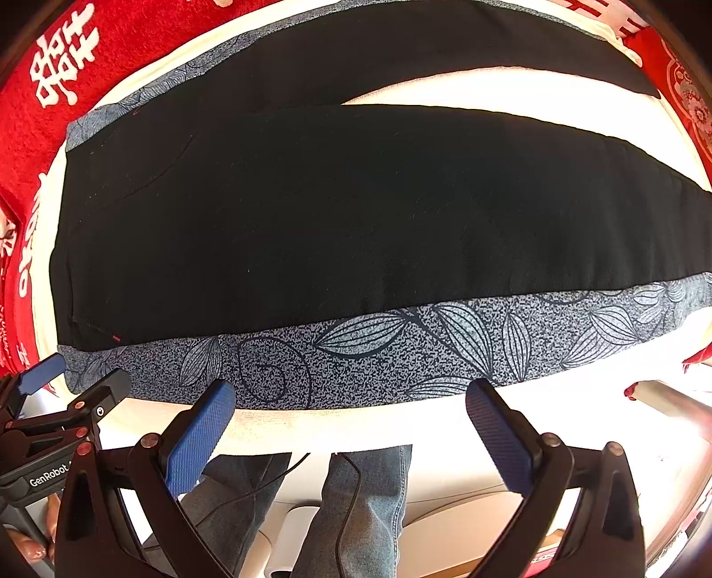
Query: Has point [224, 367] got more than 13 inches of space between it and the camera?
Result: No
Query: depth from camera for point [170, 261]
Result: Looks like 0.135 meters.
